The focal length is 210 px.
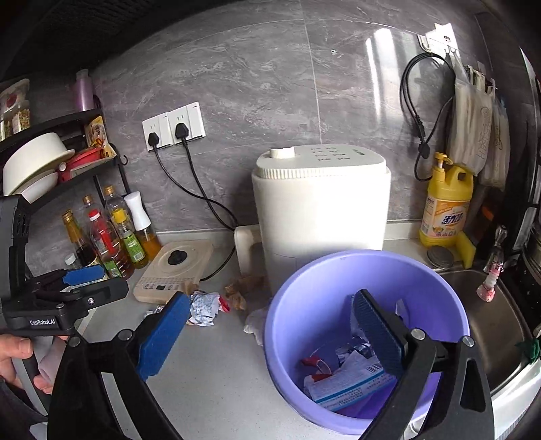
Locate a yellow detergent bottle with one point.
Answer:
[446, 202]

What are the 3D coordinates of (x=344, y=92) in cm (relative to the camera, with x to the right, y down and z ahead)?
(15.4, -29.2, 34.5)

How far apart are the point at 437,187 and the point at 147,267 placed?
78.4 cm

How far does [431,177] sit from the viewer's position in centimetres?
36.9

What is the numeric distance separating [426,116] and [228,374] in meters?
0.654

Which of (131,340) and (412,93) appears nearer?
(131,340)

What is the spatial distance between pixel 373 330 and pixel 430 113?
1.699 ft

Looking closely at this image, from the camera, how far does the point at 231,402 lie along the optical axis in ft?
0.718

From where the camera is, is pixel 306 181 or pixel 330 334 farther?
pixel 330 334

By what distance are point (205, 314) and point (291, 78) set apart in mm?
478

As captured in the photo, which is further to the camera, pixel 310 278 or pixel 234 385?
pixel 234 385

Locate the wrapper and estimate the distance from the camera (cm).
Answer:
(202, 306), 31.0 cm

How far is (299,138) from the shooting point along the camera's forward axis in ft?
1.359

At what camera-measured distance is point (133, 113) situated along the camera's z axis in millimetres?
400

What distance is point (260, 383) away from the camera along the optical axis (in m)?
0.245

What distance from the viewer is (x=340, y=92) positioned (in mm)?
345

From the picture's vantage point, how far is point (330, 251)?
0.267 metres

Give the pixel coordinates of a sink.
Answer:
(490, 325)

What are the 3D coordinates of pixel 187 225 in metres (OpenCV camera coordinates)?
(-0.241, -0.019, 0.568)

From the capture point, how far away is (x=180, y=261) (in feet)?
1.589
